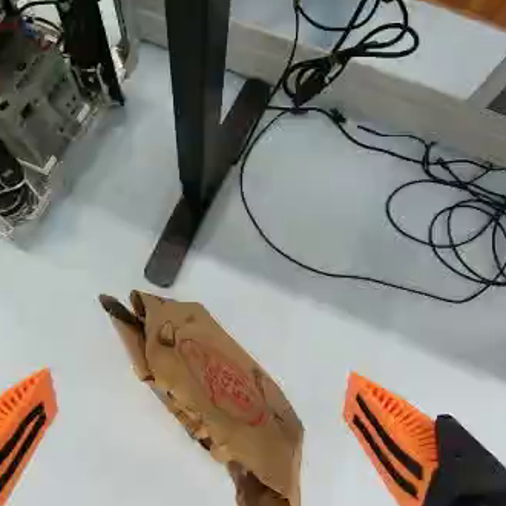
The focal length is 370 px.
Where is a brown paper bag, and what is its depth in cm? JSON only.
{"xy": [224, 404], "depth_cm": 53.1}
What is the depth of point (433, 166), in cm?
89.3
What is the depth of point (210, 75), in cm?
49.7
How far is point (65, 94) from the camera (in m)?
0.747
